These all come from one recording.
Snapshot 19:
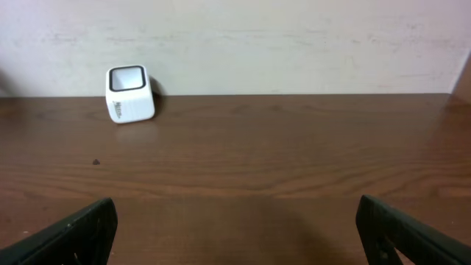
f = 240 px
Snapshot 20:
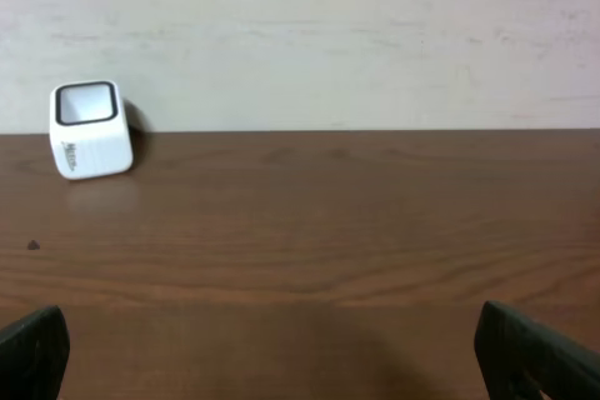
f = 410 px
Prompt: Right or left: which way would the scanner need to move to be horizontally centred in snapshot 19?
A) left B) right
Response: B)

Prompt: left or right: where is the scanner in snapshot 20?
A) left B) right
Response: A)

